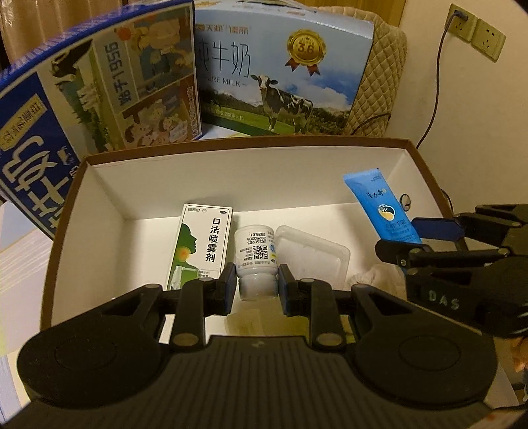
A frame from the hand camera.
Before the grasp: does the white bottle @ (253,240) fit within a 1 cm grip aperture?
Options: No | Yes
Answer: No
The white bottle @ (253,240) or the blue printed box @ (112,84), which one's closer?
Options: the blue printed box | the white bottle
Answer: the white bottle
how long is the white bottle @ (253,240) actually, not in the image
Options: 8.9 cm | 4.6 cm | 17.0 cm
Answer: 4.6 cm
